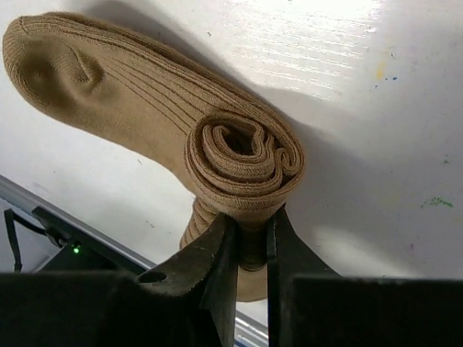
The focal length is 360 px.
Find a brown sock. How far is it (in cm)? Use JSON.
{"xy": [108, 81], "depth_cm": 15.3}
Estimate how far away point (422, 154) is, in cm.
11.2
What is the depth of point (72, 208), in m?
0.392
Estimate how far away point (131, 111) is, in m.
0.159
